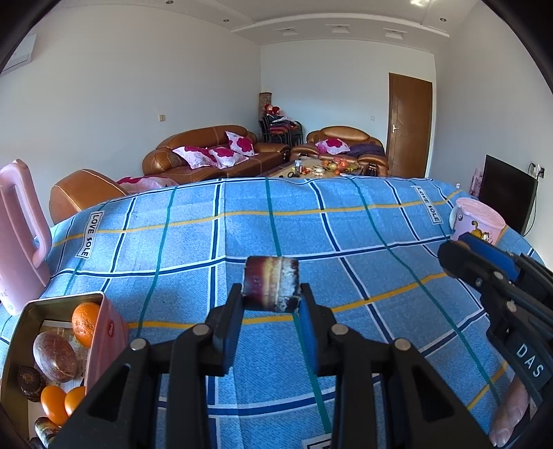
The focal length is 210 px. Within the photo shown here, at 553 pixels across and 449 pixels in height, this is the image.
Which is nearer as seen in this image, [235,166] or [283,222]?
[283,222]

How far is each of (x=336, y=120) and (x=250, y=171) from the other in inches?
91.29

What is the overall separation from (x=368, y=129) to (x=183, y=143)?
3188 millimetres

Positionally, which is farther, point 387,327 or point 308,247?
point 308,247

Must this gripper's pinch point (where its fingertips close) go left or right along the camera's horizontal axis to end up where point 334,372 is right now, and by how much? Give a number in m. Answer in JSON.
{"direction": "right", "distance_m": 0.024}

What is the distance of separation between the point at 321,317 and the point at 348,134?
3.766 metres

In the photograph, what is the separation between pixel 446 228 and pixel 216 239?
40.3 cm

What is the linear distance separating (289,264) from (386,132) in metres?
4.238

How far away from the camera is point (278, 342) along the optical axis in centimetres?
16.0

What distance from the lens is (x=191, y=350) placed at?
0.212 ft

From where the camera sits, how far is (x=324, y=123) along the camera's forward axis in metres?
3.558

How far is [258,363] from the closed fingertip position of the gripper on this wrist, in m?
0.066

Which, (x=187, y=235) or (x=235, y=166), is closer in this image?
(x=187, y=235)

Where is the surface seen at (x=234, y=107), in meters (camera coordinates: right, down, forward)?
(-0.622, -2.225, 3.145)

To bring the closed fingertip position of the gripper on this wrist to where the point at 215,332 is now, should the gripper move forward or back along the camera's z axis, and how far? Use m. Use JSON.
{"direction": "back", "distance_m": 0.054}

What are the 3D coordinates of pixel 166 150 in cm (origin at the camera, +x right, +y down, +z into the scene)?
(-115.3, -94.8, 200.6)

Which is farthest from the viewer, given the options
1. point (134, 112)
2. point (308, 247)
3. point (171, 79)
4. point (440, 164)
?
point (440, 164)

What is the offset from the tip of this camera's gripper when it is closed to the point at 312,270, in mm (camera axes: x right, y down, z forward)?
(48, 5, 105)

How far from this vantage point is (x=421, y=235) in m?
0.288

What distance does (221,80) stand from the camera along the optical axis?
105.20 inches

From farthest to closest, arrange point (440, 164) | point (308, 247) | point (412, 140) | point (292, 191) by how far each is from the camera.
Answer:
point (412, 140), point (440, 164), point (292, 191), point (308, 247)

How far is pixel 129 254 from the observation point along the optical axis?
0.251 metres

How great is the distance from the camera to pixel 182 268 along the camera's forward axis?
0.773 ft

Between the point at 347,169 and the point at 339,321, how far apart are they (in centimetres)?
189.3

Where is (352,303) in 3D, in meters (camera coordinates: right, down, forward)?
(0.082, 0.067, 0.193)

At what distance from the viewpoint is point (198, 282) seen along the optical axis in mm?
220

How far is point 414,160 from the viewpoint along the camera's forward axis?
3196 mm
